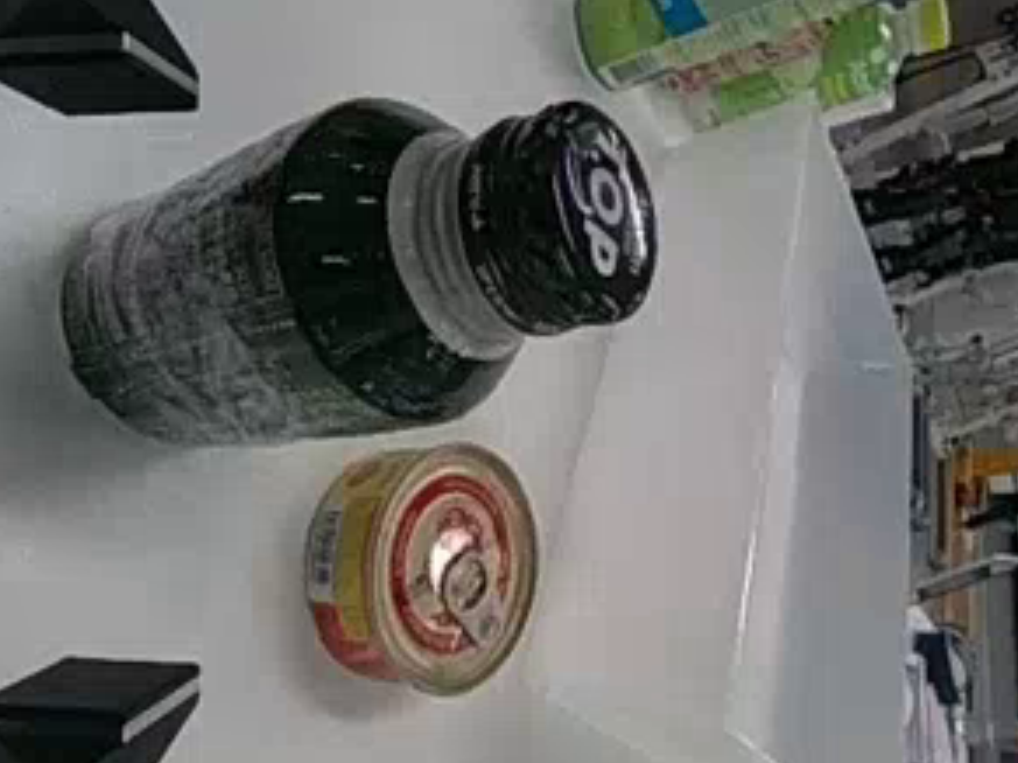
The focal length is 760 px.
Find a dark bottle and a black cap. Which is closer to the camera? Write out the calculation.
Dark bottle: pixel (187, 309), depth ≈ 14.6 cm
Black cap: pixel (554, 218), depth ≈ 11.8 cm
Comparison: 11.8 < 14.6
Closer: black cap
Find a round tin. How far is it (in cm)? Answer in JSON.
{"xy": [425, 572], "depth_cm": 22.8}
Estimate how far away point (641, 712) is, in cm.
27.0
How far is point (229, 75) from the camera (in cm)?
21.7
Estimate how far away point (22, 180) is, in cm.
17.0
